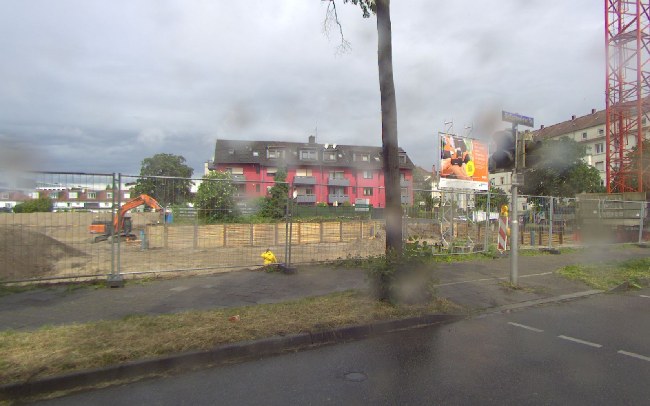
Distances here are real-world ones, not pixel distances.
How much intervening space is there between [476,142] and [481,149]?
0.45 meters

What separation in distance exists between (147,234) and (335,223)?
71.6 feet

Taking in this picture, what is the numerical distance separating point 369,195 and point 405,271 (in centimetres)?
412

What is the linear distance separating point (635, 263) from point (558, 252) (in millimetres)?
2761

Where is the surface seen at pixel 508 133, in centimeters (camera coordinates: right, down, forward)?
(360, -132, 752)

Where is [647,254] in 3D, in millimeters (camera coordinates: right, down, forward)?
(10182, 1573, 11967)

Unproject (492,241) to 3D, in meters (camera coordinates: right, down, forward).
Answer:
(5.73, 1.28, 13.12)

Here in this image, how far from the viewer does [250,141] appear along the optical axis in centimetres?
6598

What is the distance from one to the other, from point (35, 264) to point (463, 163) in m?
27.0

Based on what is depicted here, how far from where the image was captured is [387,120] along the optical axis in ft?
20.6

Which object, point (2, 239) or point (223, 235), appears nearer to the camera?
point (2, 239)

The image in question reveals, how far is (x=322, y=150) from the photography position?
65647 mm

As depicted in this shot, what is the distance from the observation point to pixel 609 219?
81.4ft

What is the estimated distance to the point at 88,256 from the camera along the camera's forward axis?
3044cm

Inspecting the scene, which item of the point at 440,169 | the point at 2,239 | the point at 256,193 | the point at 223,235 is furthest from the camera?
the point at 256,193

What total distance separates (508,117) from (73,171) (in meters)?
8.13

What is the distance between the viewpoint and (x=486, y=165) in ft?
27.5

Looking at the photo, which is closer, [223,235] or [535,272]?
[535,272]

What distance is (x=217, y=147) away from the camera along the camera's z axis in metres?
62.4

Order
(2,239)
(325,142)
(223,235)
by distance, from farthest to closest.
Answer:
1. (325,142)
2. (223,235)
3. (2,239)

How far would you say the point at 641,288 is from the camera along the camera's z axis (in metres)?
7.97

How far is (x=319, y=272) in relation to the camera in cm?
859

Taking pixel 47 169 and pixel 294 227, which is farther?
pixel 294 227
